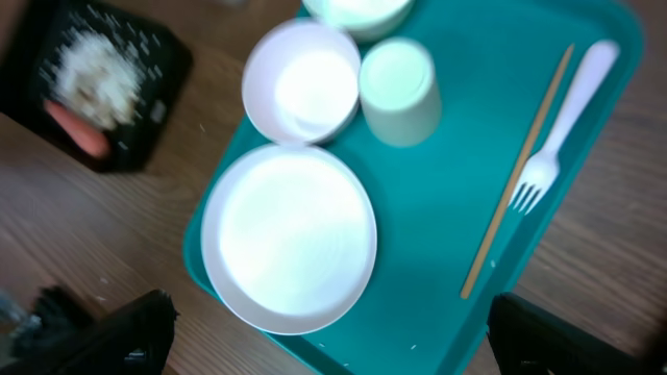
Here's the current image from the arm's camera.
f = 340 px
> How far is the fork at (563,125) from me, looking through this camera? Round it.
0.28 m.
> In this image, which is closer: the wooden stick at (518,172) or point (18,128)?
The wooden stick at (518,172).
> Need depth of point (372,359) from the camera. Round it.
0.32 m.
